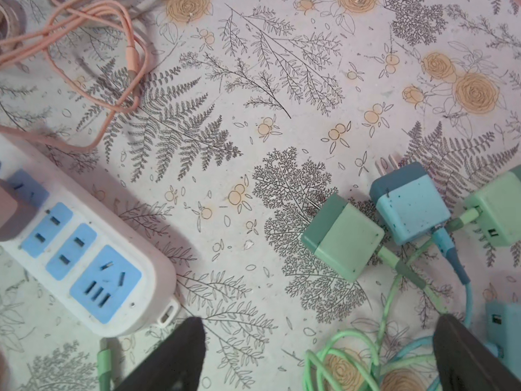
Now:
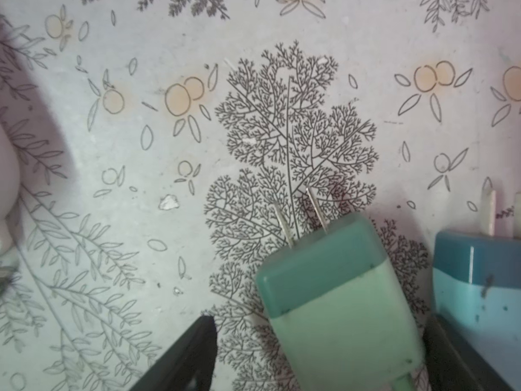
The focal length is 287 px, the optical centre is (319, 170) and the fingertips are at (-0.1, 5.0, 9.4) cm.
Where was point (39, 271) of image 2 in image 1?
[197, 313]
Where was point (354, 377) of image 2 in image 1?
[359, 254]
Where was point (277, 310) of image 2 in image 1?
[315, 245]
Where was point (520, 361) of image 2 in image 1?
[416, 212]
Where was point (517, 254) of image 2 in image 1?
[395, 174]
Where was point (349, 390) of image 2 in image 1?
[360, 260]
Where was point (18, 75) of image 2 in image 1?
[159, 225]
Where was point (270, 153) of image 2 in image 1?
[284, 197]
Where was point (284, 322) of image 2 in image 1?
[320, 248]
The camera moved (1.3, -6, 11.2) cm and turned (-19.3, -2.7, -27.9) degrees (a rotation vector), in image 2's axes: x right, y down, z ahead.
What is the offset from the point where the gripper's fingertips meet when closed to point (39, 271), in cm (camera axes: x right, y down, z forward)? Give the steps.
Same point in image 1: (197, 313)
Lens distortion: small
Corrected for the turn = (197, 313) rotated by (19.3, 2.7, 27.9) degrees = (194, 146)
Parallax in x = 194 - 39 = 155 px
Pixels from centre = 194 - 319 = -125 px
Depth = (focal length × move right - pixels from centre × move ahead) / parallax = (287 × 1.3 - (-125) × 11.2) / 155 = (373.1 - (-1400)) / 155 = 1773.1 / 155 = 11.4 cm
Right of the camera ≈ -11.2 cm
Down from the camera ≈ 3.8 cm
From the fingertips = (right, down, depth) - fingertips = (-11.2, 3.8, 11.4) - (-0.1, 5.0, 9.4) = (-11.1, -1.2, 2.0) cm
Would the fingertips close on that exact spot? no
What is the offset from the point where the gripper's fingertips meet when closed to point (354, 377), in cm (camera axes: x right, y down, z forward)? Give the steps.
Same point in image 1: (359, 254)
Lens distortion: small
Corrected for the turn = (359, 254) rotated by (19.3, 2.7, 27.9) degrees = (351, 170)
Parallax in y = 170 - 377 = -207 px
Pixels from centre = 170 - 170 = 0 px
Depth = (focal length × move down - pixels from centre × move ahead) / parallax = (287 × (-6) - 0 × 11.2) / (-207) = (-1722 - 0) / (-207) = -1722 / (-207) = 8.3 cm
Right of the camera ≈ 1.0 cm
Down from the camera ≈ 5.6 cm
From the fingertips = (right, down, depth) - fingertips = (1.0, 5.6, 8.3) - (-0.1, 5.0, 9.4) = (1.1, 0.6, -1.1) cm
Would the fingertips close on that exact spot? yes
